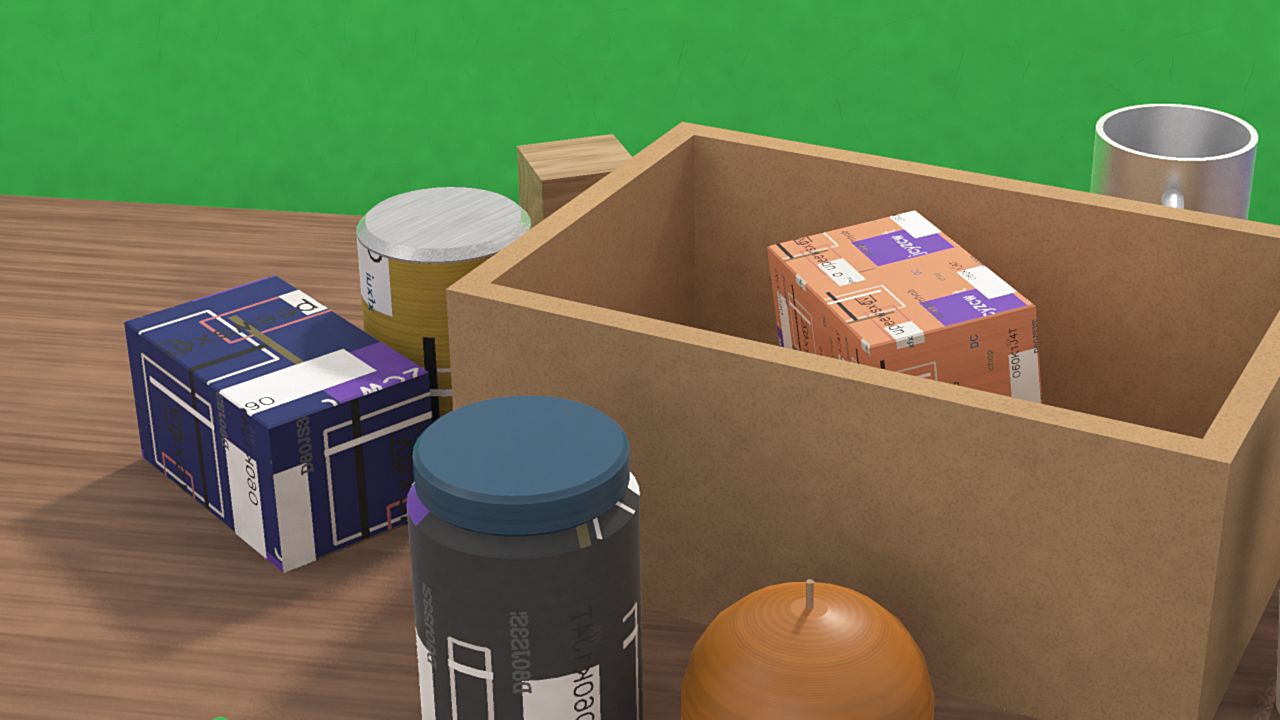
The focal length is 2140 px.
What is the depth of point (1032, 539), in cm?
73.9
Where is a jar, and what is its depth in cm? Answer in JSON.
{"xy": [526, 564], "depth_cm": 67.4}
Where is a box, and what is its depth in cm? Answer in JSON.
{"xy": [279, 418], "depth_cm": 83.7}
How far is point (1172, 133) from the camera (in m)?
1.042
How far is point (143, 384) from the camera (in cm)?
92.1
